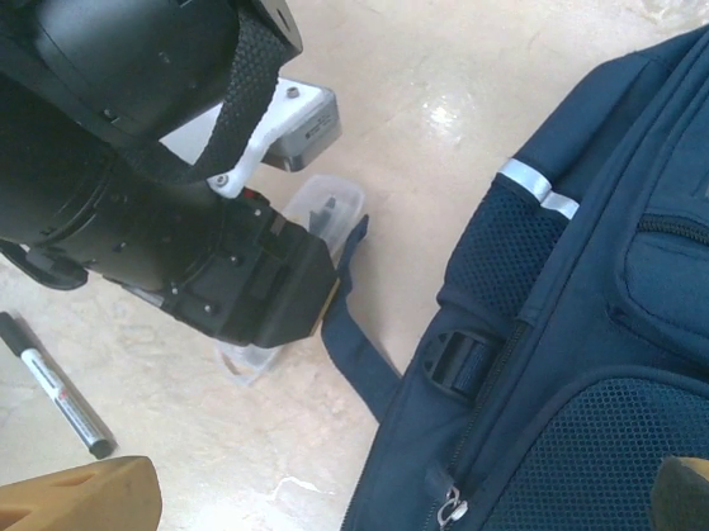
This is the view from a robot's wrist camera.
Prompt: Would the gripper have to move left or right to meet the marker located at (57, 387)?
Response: Left.

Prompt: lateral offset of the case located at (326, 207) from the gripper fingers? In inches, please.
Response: Left 2.1 in.

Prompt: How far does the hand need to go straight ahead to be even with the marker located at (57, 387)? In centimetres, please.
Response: Approximately 18.8 cm.

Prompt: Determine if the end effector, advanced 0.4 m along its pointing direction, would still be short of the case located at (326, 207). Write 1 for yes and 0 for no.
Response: 0

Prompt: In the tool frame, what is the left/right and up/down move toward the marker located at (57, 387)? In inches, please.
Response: Left 8.9 in, then down 4.7 in.

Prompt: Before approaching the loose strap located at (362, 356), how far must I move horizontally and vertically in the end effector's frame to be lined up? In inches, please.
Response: Left 1.0 in, then down 3.4 in.

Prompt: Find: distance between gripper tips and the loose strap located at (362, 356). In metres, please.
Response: Approximately 0.195 m.

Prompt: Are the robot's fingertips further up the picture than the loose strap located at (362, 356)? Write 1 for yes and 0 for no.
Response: 0.

